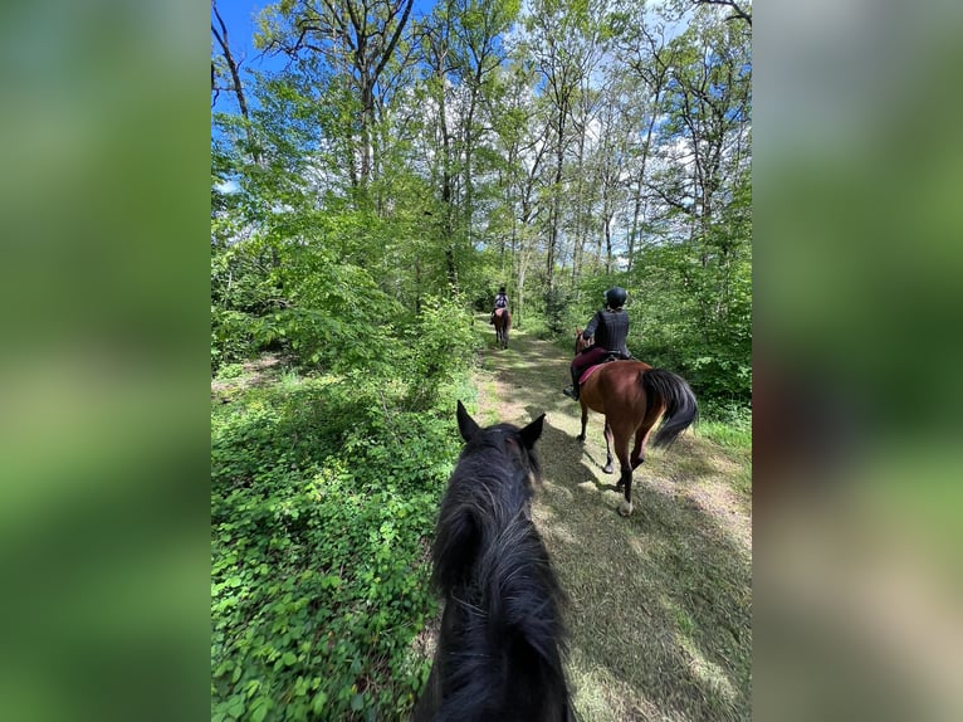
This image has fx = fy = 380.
### Which of the two, the brown horse at x=634, y=411 or the rider at x=604, y=336, is further from the camera? Use a full sentence.
Between the brown horse at x=634, y=411 and the rider at x=604, y=336, the one lying at greater depth is the rider.

